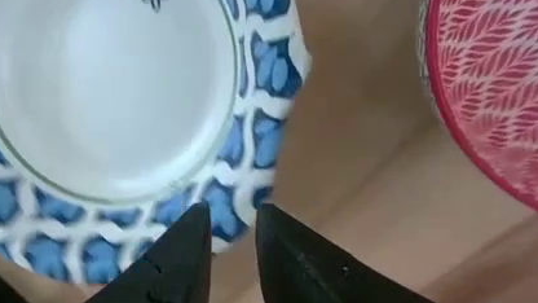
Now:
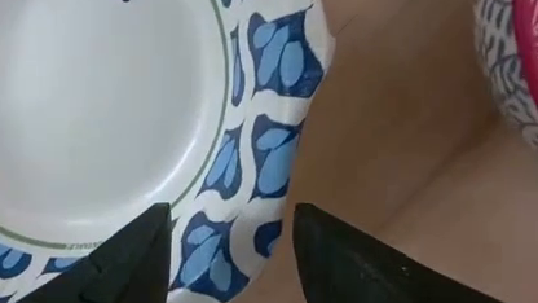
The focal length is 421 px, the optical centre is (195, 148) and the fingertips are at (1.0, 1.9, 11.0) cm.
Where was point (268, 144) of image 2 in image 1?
[262, 130]
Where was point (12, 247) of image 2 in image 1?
[69, 202]
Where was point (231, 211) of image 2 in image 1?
[236, 177]
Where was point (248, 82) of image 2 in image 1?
[251, 81]
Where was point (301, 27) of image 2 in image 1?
[286, 49]
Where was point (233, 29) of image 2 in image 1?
[240, 38]
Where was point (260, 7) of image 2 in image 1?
[258, 28]
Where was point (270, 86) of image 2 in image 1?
[265, 87]
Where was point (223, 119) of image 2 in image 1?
[232, 105]
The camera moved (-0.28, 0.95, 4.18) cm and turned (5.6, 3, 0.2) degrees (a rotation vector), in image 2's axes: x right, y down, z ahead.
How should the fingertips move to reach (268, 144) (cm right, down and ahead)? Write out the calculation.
In image 1: (262, 130)
Lens distortion: small
Without the rotation = (262, 130) rotated by (-5.6, -3, -0.2) degrees = (240, 171)
Shift in x = 240 − 268 = -28 px
Pixels from centre = 240 − 195 = 45 px
Depth = (focal length × move right − pixels from centre × move ahead) ÷ shift = (421 × (-0.28) − 45 × 4.18) ÷ (-28) = (-117.88 − 188.1) ÷ (-28) = -305.98 ÷ (-28) = 10.9 cm
Right of the camera = (x − centre x) × depth ÷ focal length = (268 − 195) × 10.9 ÷ 421 = 1.9 cm
Down from the camera = (y − centre y) × depth ÷ focal length = (144 − 148) × 10.9 ÷ 421 = -0.1 cm
From the fingertips = (right, down, depth) − fingertips = (1.9, -0.1, 10.9) − (1.0, 1.9, 11.0) = (0.9, -2.0, -0.1) cm
Would the fingertips close on that exact spot? no
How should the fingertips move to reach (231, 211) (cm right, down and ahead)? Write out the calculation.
In image 1: (236, 177)
Lens distortion: small
Without the rotation = (236, 177) rotated by (-5.6, -3, -0.2) degrees = (214, 218)
Shift in x = 214 − 231 = -17 px
Pixels from centre = 214 − 195 = 19 px
Depth = (focal length × move right − pixels from centre × move ahead) ÷ shift = (421 × (-0.28) − 19 × 4.18) ÷ (-17) = (-117.88 − 79.42) ÷ (-17) = -197.3 ÷ (-17) = 11.6 cm
Right of the camera = (x − centre x) × depth ÷ focal length = (231 − 195) × 11.6 ÷ 421 = 1.0 cm
Down from the camera = (y − centre y) × depth ÷ focal length = (211 − 148) × 11.6 ÷ 421 = 1.7 cm
From the fingertips = (right, down, depth) − fingertips = (1.0, 1.7, 11.6) − (1.0, 1.9, 11.0) = (0.0, -0.2, 0.6) cm
Would the fingertips close on that exact spot? maybe
